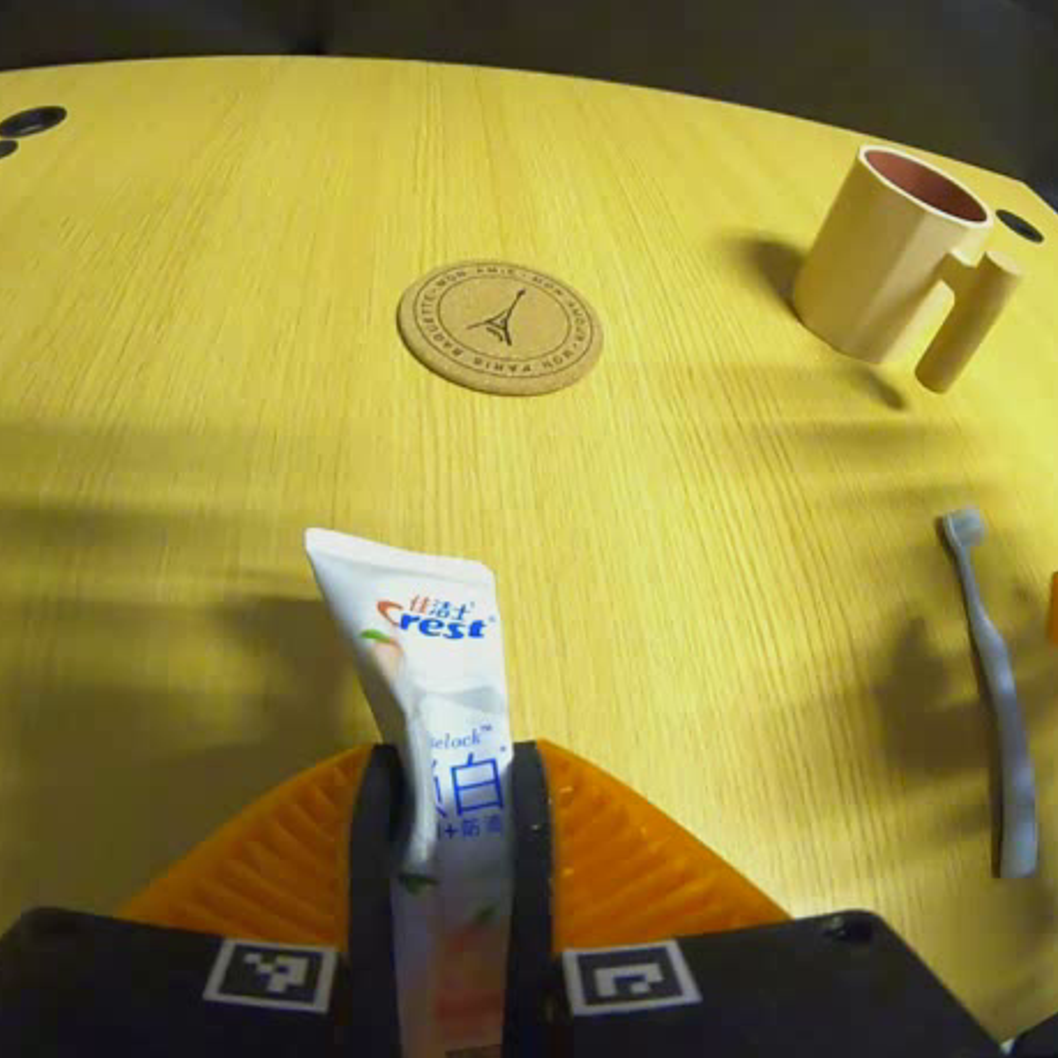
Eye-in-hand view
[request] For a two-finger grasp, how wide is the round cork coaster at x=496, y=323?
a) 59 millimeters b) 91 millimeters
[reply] b
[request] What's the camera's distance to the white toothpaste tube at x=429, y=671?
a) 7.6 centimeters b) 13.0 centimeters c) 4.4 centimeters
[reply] b
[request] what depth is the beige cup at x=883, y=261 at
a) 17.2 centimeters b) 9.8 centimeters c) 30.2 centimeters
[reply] c
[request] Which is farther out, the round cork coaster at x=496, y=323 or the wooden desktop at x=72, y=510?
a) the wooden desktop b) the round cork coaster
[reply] b
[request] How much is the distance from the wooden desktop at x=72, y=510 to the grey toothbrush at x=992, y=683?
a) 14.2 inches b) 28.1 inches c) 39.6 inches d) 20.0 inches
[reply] a
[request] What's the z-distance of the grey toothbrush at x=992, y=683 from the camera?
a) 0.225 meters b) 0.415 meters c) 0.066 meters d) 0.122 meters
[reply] a
